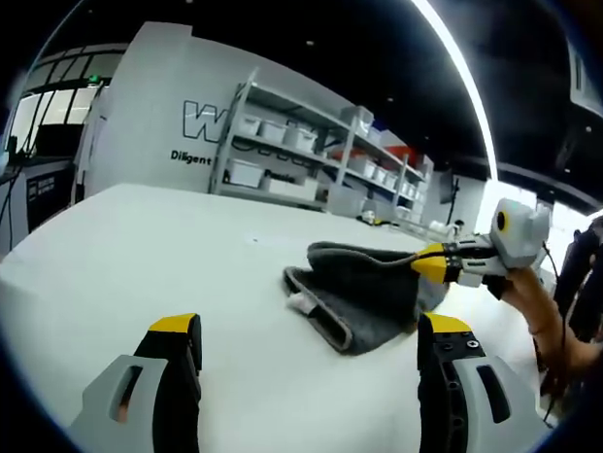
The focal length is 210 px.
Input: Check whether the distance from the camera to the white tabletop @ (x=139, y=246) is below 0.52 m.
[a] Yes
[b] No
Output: a
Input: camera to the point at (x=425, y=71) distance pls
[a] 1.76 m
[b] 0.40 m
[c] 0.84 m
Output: a
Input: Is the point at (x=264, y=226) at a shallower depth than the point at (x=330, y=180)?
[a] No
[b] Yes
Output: b
